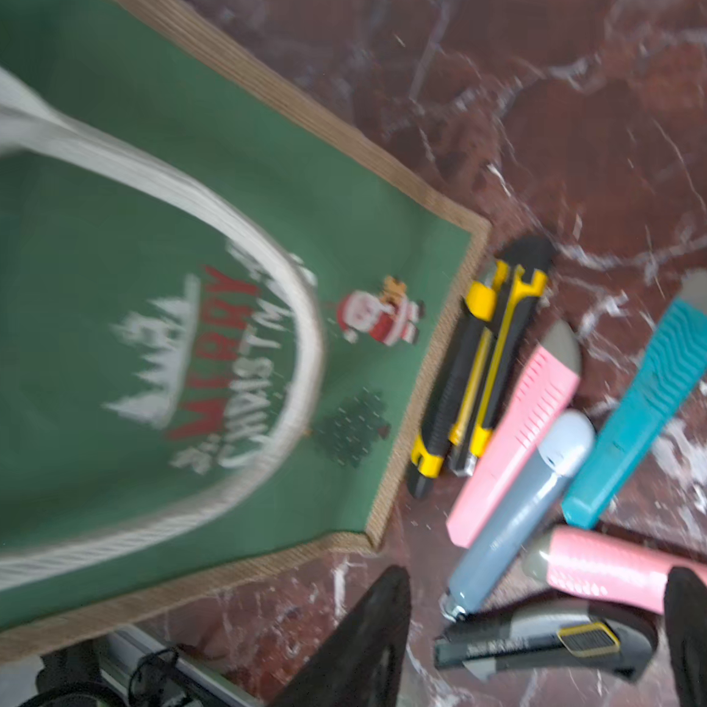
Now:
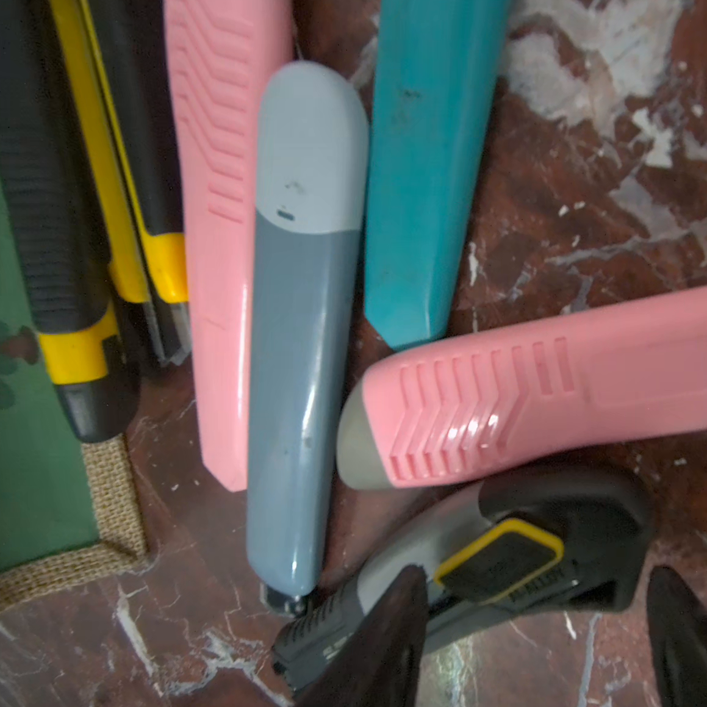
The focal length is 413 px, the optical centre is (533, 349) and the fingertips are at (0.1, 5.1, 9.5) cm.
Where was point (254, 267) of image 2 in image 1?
[523, 465]
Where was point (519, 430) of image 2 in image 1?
[614, 588]
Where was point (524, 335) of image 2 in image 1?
[629, 552]
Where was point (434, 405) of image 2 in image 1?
[582, 561]
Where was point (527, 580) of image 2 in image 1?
[597, 651]
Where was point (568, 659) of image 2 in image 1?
[592, 705]
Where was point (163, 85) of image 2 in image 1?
[513, 379]
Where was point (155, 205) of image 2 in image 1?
[489, 417]
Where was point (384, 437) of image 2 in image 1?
[553, 562]
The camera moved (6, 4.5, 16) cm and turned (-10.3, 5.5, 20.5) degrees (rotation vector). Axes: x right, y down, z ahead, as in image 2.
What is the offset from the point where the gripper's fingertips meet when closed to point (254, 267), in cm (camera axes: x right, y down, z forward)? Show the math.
Match in image 1: (523, 465)
Lens distortion: small
With the camera's turn undone = (523, 465) rotated by (10.3, -5.5, -20.5) degrees = (512, 393)
Parallax in x = 512 − 254 = 258 px
Pixels from centre = 512 − 533 = -21 px
Depth = (focal length × move right − pixels from centre × move ahead) / parallax = (413 × 6 − (-21) × 16) / 258 = (2478 − (-336)) / 258 = 2814 / 258 = 10.9 cm
Right of the camera ≈ -7.4 cm
Down from the camera ≈ -2.0 cm
From the fingertips = (right, down, depth) − fingertips = (-7.4, -2.0, 10.9) − (0.1, 5.1, 9.5) = (-7.5, -7.1, 1.4) cm
Would the fingertips close on that exact spot? no
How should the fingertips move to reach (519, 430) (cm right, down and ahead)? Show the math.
Match in image 1: (614, 588)
Lens distortion: small, but non-square pixels can throw off triangulation
Estimated depth ≈ 9.7 cm
Right of the camera = (x − centre x) × depth / focal length = (519 − 533) × 9.7 / 413 = -0.3 cm
Down from the camera = (y − centre y) × depth / focal length = (430 − 349) × 9.7 / 413 = 1.9 cm
From the fingertips = (right, down, depth) − fingertips = (-0.3, 1.9, 9.7) − (0.1, 5.1, 9.5) = (-0.4, -3.2, 0.2) cm
Would the fingertips close on that exact spot? no
